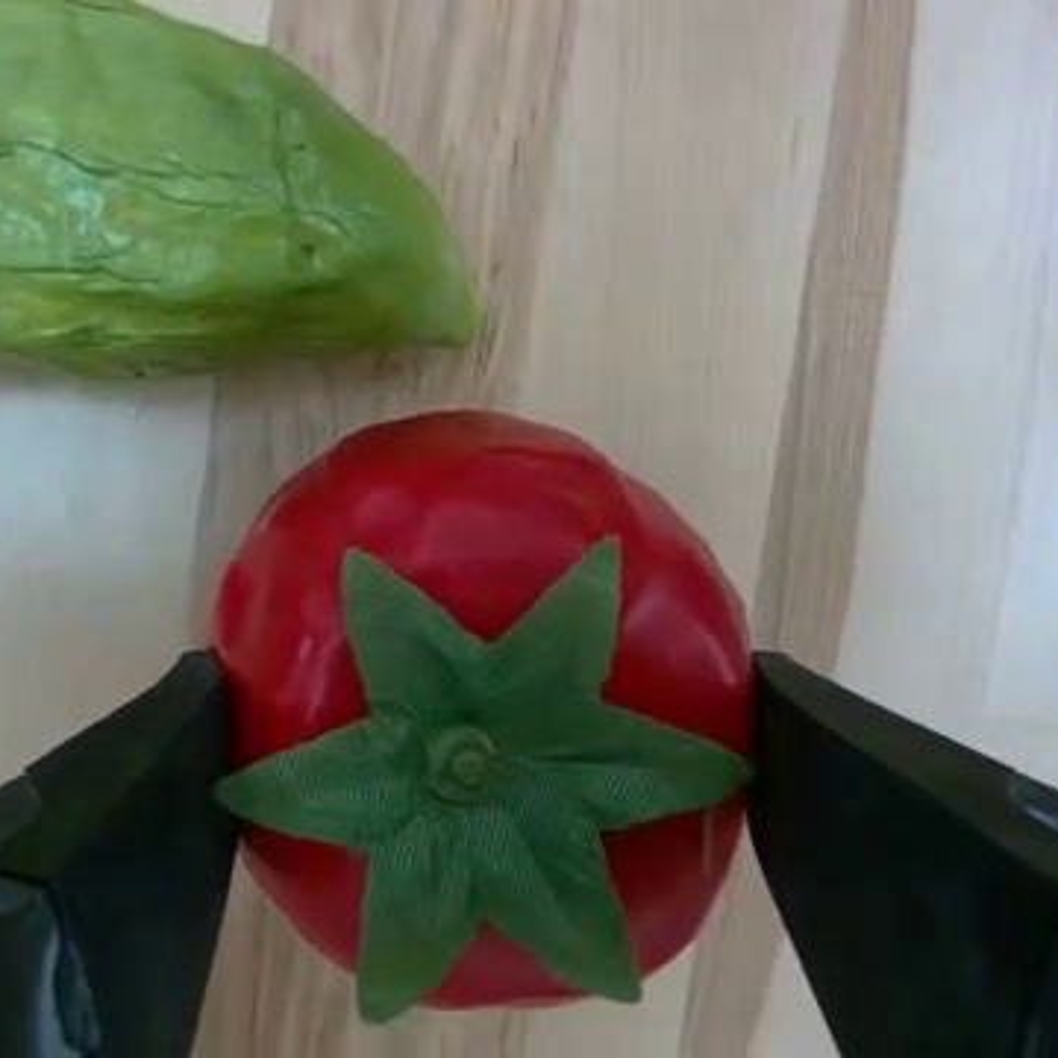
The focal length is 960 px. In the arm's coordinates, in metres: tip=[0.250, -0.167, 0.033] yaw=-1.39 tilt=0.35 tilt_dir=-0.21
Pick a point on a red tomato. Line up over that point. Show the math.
Red tomato: pixel (480, 706)
Spot straight below the gripper: (490, 705)
Error right in the image: about -0.005 m
Error up in the image: about 0.004 m
Image right, in the arm's axes = (cos(yaw), sin(yaw)) = (cos(-1.39), sin(-1.39)) = (0.180, -0.984)
Image up, in the arm's axes = (-sin(yaw), cos(yaw)) = (0.984, 0.180)
Move = error right * image right + error up * image up = -0.005 * (0.180, -0.984) + 0.004 * (0.984, 0.180) = (0.003, 0.006) m
Goal = tip + move = (0.250, -0.167) + (0.003, 0.006) = (0.253, -0.161) m
Length of the move = sqrt(0.003^2 + 0.006^2) = 0.007 m
Already lined up (within 0.02 m)? 0.007 < 0.02, so yes
